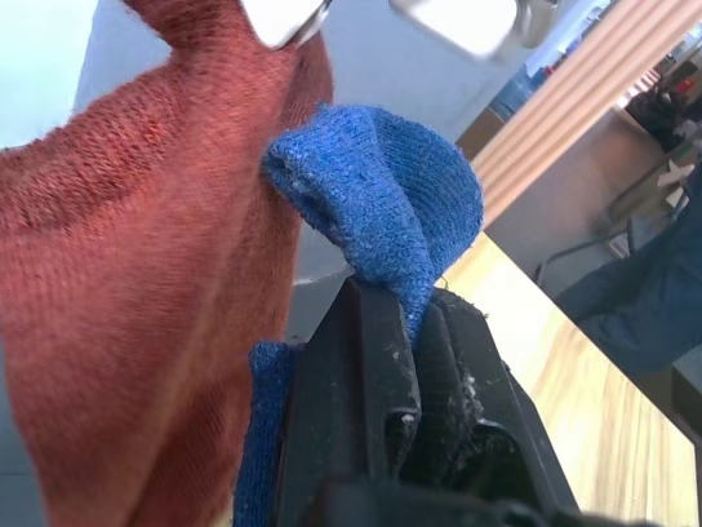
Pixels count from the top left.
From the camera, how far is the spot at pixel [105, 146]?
Around 9.1 cm.
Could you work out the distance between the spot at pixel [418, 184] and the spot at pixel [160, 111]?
Around 5.0 cm.
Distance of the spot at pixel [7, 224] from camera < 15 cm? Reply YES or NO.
YES.
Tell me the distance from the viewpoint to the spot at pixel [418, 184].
Around 9.8 cm.
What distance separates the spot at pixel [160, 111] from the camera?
Around 9.5 cm.
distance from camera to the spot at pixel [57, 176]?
Around 8.9 cm.
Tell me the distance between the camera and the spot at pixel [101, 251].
Around 9.0 cm.
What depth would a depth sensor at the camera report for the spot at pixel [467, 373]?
Around 6.8 cm.
